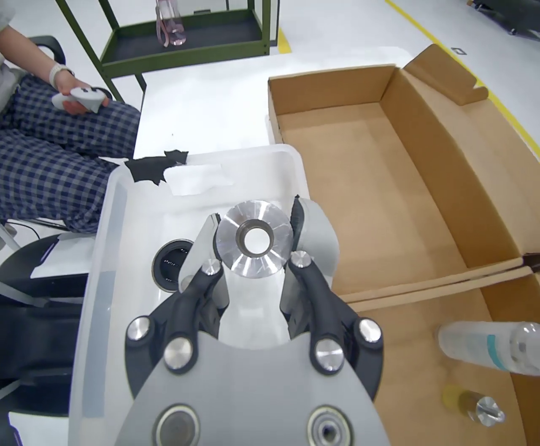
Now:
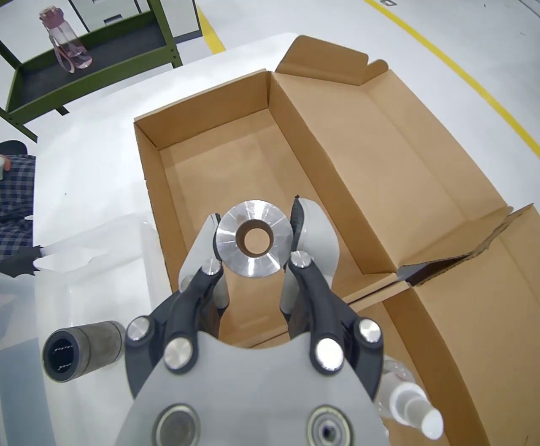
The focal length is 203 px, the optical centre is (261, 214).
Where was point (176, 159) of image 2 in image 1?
[286, 126]
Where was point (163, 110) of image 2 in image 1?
[297, 77]
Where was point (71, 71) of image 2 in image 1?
[165, 44]
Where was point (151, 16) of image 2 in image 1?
[248, 13]
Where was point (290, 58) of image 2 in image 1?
[419, 61]
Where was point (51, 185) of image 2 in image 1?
[158, 124]
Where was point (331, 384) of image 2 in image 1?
on the gripper
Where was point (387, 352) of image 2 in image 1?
[484, 347]
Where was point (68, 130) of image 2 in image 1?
[180, 82]
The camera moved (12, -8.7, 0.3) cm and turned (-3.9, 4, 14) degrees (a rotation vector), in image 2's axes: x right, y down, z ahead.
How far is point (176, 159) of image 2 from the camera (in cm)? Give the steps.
In image 1: (286, 126)
Lens distortion: small
Corrected for the turn = (286, 126) rotated by (3.9, -4, -14) degrees = (248, 108)
Disparity in x = 248 - 176 = 72 px
Pixels from centre = 248 - 261 = -13 px
Depth = (focal length * move right - pixels from centre * move ahead) / disparity = (203 * 12 - (-13) * 0.3) / 72 = (2436 - (-3.9)) / 72 = 2439.9 / 72 = 33.9 cm
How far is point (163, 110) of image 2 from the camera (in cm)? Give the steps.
In image 1: (297, 77)
Lens distortion: small
Corrected for the turn = (297, 77) rotated by (3.9, -4, -14) degrees = (247, 53)
Disparity in x = 247 - 163 = 84 px
Pixels from centre = 247 - 261 = -14 px
Depth = (focal length * move right - pixels from centre * move ahead) / disparity = (203 * 12 - (-14) * 0.3) / 84 = (2436 - (-4.2)) / 84 = 2440.2 / 84 = 29.0 cm
